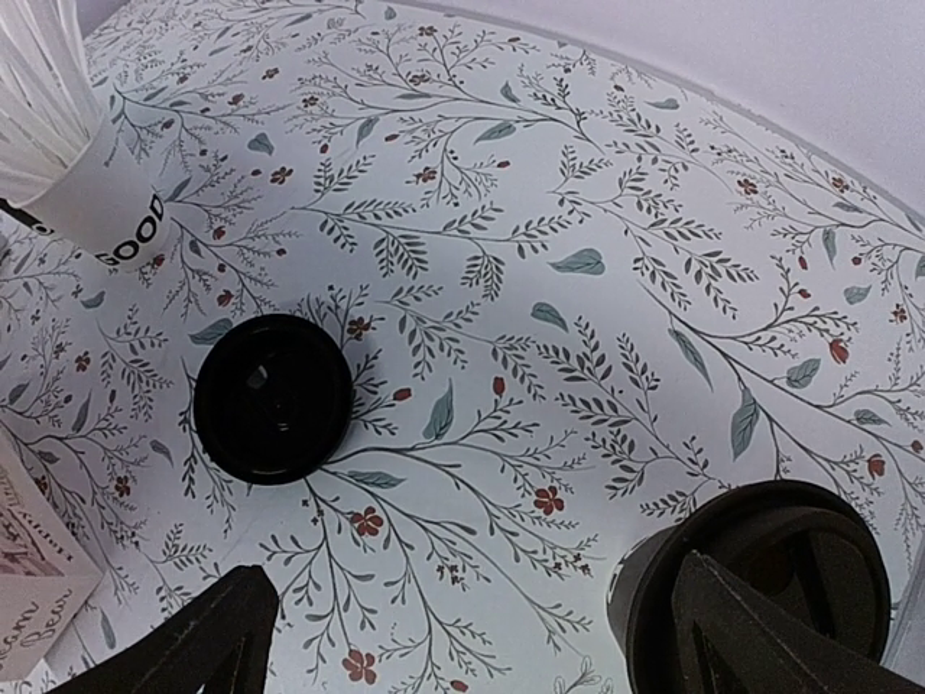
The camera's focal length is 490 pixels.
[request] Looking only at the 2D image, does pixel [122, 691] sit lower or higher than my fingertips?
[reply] lower
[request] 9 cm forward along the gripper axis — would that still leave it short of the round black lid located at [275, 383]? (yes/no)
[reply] yes
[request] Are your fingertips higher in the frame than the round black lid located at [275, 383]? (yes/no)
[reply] no
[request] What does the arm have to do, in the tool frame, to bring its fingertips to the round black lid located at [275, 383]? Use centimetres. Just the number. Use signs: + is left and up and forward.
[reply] (10.3, -4.0, 15.8)
